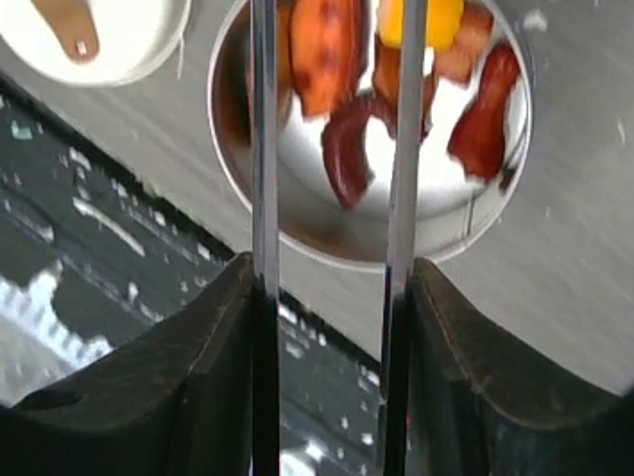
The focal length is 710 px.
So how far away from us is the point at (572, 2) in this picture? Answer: Somewhere near 29.9 centimetres.
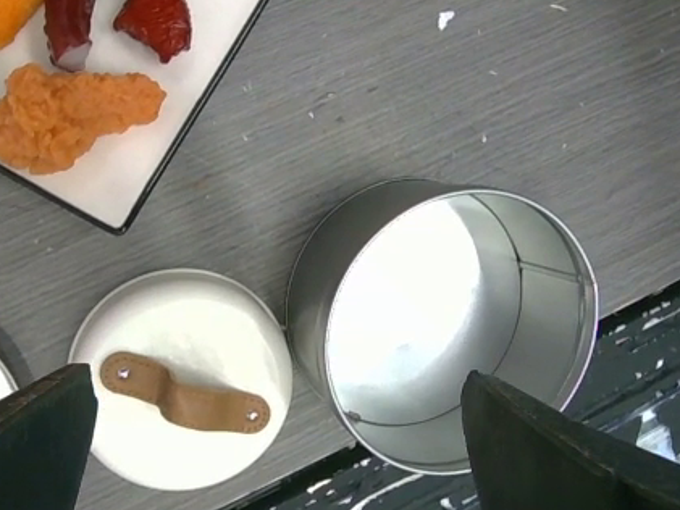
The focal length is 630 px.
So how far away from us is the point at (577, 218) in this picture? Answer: Somewhere near 37.3 centimetres.
